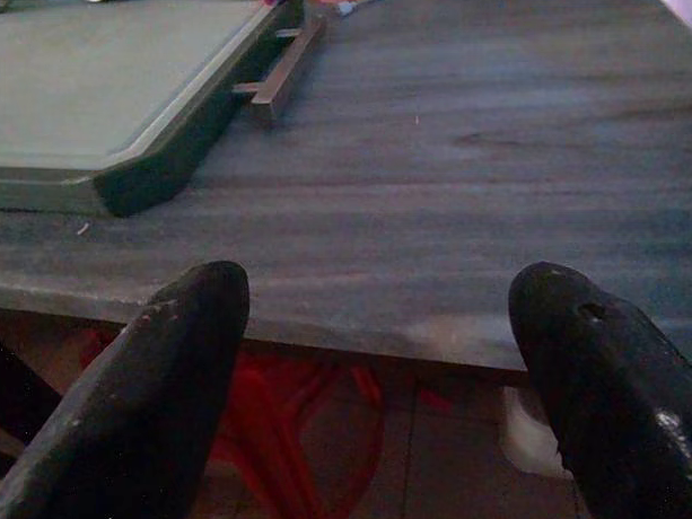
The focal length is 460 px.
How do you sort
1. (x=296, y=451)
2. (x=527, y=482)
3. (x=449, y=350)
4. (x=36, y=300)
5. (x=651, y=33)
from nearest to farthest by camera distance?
(x=449, y=350)
(x=36, y=300)
(x=651, y=33)
(x=296, y=451)
(x=527, y=482)

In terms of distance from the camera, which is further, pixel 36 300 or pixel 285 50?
pixel 285 50

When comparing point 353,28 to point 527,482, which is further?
point 527,482

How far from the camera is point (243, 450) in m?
0.475

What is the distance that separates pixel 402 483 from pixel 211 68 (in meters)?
0.766

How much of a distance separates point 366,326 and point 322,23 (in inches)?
10.41

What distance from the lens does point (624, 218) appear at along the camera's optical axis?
174 mm

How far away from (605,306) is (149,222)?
0.593 feet

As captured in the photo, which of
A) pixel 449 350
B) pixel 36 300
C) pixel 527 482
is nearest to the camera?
pixel 449 350

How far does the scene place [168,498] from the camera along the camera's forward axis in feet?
0.209

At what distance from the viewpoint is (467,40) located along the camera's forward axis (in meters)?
0.315

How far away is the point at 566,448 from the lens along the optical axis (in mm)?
76

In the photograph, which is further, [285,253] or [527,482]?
[527,482]

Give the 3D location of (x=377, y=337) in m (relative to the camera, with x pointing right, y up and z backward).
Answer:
(0.010, -0.026, -0.151)

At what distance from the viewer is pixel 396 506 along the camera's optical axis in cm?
79.0

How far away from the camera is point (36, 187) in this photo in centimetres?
20.2

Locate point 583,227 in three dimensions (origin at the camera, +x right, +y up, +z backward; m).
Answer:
(0.090, 0.012, -0.173)

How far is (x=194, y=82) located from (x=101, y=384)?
231 millimetres

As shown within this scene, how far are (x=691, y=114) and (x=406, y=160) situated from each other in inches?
5.63

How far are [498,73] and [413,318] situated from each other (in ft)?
0.625

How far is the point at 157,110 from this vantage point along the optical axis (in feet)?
0.768

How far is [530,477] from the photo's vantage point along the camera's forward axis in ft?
2.617

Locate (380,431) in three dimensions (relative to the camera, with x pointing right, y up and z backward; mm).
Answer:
(58, -287, -764)
